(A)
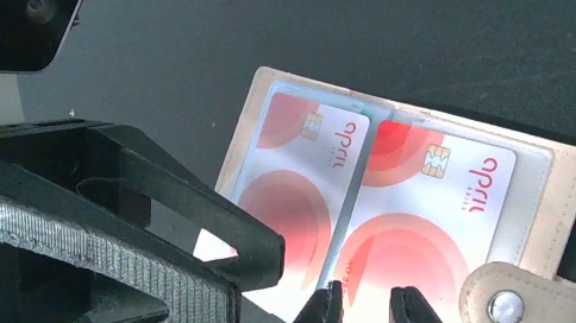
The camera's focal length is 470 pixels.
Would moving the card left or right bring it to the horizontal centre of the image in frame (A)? Left
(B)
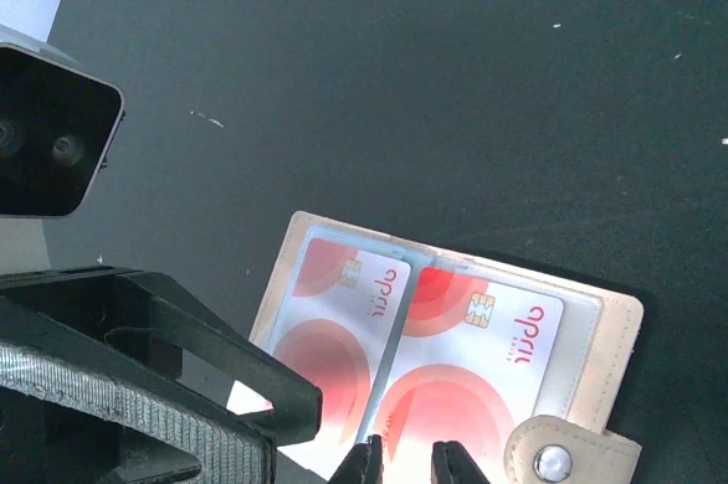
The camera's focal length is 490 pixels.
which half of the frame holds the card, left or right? Right
